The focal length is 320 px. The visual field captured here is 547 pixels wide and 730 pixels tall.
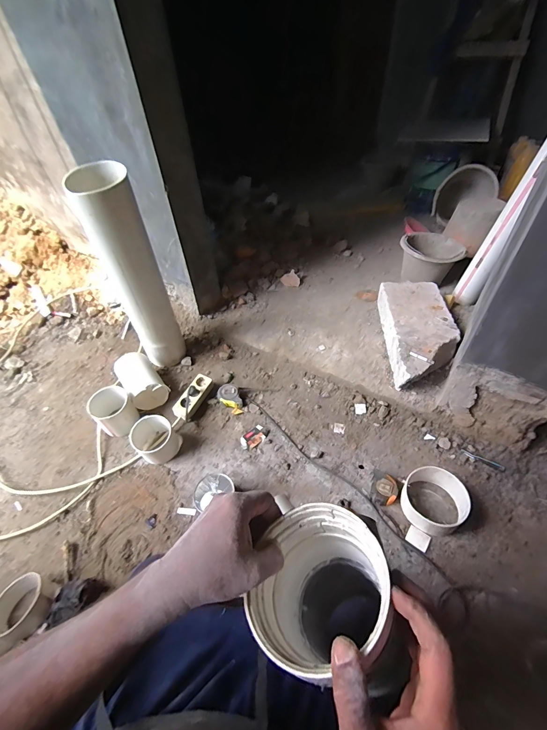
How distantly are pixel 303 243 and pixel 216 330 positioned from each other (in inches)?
27.94

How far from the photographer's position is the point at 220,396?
108.0cm

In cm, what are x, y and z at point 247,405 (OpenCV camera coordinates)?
(-8.6, 13.8, 108.7)

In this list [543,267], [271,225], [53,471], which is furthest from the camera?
[271,225]

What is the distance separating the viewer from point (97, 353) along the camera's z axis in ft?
4.340

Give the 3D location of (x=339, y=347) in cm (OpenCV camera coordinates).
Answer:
(23.5, -6.1, 115.7)

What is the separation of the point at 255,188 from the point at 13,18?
158.6 cm

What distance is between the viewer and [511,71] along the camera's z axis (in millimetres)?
1642

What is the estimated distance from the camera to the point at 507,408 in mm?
850

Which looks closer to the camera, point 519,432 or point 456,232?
point 519,432

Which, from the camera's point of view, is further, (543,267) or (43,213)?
(43,213)

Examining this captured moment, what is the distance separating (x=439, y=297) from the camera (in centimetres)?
113.1

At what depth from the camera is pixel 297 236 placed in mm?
1702

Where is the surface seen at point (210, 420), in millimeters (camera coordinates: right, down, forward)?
(-206, 183, 1058)

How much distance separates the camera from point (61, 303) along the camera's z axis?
4.950ft

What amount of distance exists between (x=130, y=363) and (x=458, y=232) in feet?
4.851

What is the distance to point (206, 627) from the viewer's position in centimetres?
53.0

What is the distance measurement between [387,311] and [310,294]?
392mm

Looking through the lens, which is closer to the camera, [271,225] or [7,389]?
[7,389]

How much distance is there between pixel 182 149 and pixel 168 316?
0.508m

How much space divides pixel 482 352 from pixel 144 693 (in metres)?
0.879

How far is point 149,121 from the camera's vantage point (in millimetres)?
855

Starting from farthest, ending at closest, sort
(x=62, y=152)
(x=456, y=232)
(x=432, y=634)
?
(x=456, y=232) → (x=62, y=152) → (x=432, y=634)
